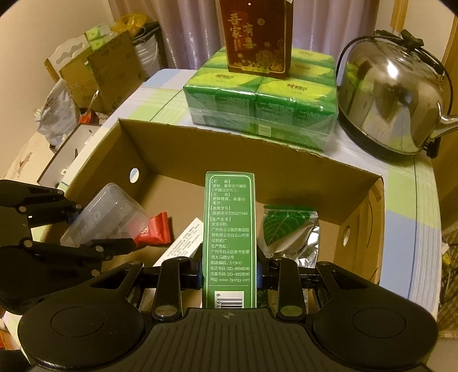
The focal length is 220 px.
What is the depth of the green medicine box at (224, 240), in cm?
10.8
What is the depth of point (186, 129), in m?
0.230
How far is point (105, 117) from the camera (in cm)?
93.8
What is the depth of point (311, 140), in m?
0.332
